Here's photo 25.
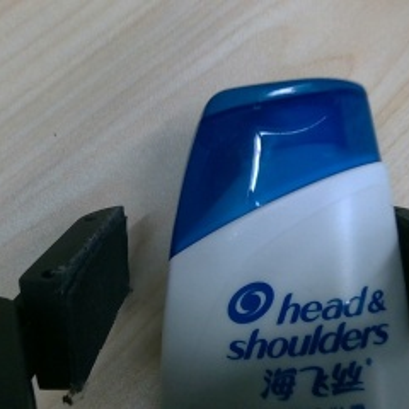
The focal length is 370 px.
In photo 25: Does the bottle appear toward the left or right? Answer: Right
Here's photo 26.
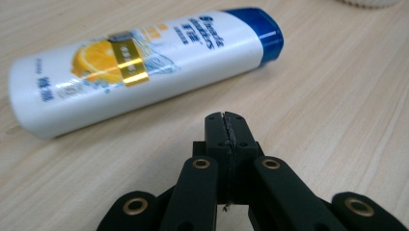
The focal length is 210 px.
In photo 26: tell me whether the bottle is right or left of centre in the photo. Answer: Left
